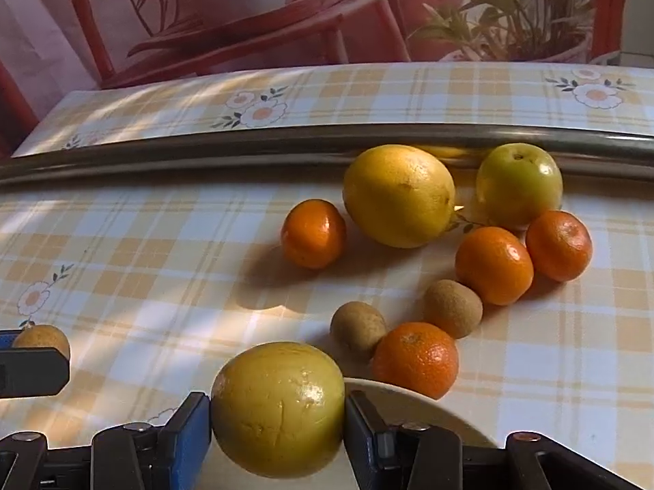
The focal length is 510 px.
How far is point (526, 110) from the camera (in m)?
0.32
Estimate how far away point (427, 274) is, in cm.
26.2
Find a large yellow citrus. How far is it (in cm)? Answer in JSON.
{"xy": [400, 197], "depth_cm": 24.0}
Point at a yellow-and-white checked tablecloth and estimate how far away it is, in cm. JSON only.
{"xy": [642, 354], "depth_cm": 19.5}
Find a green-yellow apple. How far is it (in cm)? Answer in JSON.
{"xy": [519, 185], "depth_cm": 23.5}
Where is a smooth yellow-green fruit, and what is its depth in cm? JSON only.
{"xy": [278, 409], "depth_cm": 12.6}
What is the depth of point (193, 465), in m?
0.11
